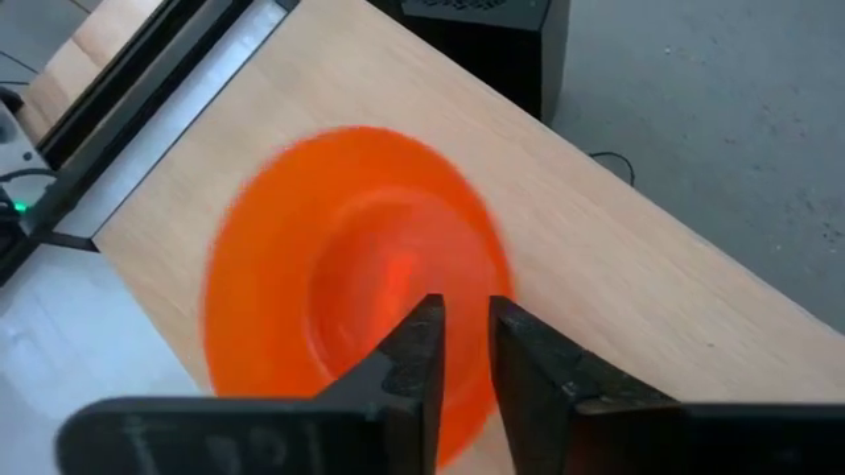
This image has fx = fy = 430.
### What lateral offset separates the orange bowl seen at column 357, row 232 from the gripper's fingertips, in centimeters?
left: 4.2 centimeters

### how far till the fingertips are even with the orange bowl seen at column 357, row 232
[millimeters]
85 millimeters

